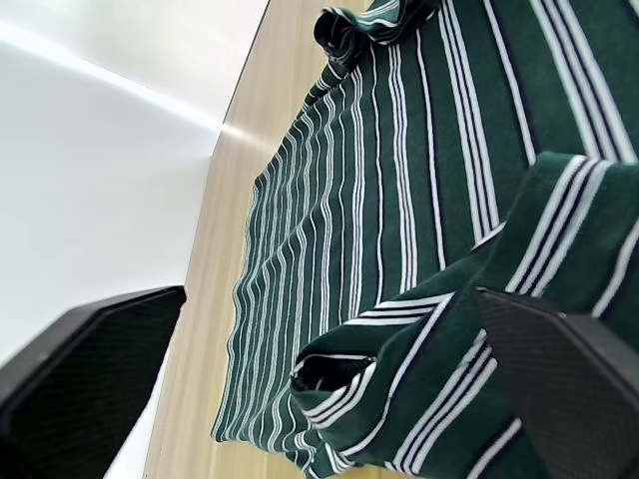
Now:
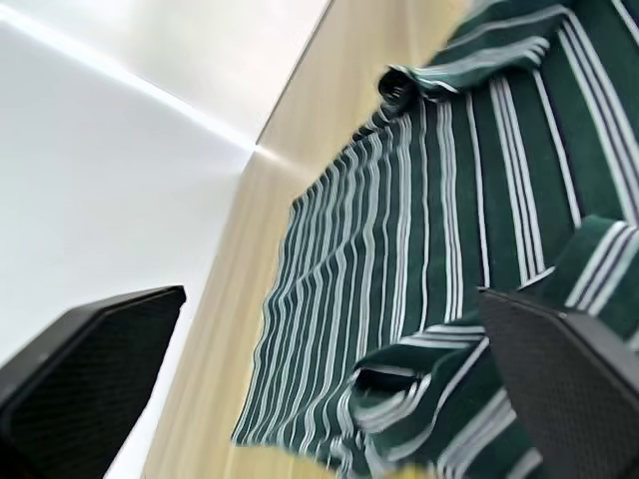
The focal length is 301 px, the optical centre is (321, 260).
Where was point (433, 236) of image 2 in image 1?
[387, 200]
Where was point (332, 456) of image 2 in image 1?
[299, 451]
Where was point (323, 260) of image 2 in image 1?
[286, 240]
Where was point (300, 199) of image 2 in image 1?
[262, 176]
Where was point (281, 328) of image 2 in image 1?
[251, 317]
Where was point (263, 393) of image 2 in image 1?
[237, 386]
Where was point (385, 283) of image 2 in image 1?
[343, 259]
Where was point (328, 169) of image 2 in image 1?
[286, 139]
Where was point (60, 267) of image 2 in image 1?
[29, 275]
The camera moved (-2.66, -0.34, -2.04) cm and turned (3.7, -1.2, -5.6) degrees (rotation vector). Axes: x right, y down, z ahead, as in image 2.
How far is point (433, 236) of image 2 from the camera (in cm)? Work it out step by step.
Same point in image 1: (387, 200)
Lens distortion: small
With the camera's turn undone = (387, 200) rotated by (-3.7, 1.2, 5.6) degrees = (398, 227)
Shift in x = 398 − 433 = -35 px
Pixels from centre = 398 − 321 = 77 px
Depth = (focal length × move right − pixels from centre × move ahead) ÷ shift = (301 × (-2.66) − 77 × (-2.04)) ÷ (-35) = (-800.66 − (-157.08)) ÷ (-35) = -643.58 ÷ (-35) = 18.4 cm
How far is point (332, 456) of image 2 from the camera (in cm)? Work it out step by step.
Same point in image 1: (299, 451)
Lens distortion: small
With the camera's turn undone = (299, 451) rotated by (-3.7, 1.2, 5.6) degrees = (284, 476)
Shift in x = 284 − 332 = -48 px
Pixels from centre = 284 − 321 = -37 px
Depth = (focal length × move right − pixels from centre × move ahead) ÷ shift = (301 × (-2.66) − (-37) × (-2.04)) ÷ (-48) = (-800.66 − 75.48) ÷ (-48) = -876.14 ÷ (-48) = 18.3 cm
